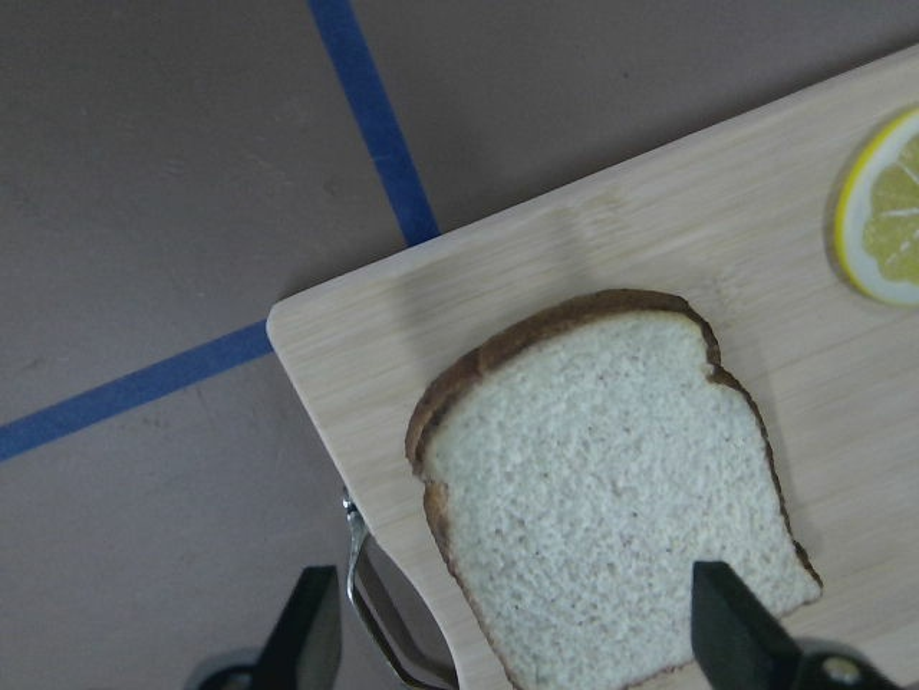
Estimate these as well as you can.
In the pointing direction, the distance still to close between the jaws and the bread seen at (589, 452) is 3.6 centimeters.
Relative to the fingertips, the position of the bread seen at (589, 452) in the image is higher.
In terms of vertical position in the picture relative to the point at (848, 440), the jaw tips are further down.
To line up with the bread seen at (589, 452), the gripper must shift right.
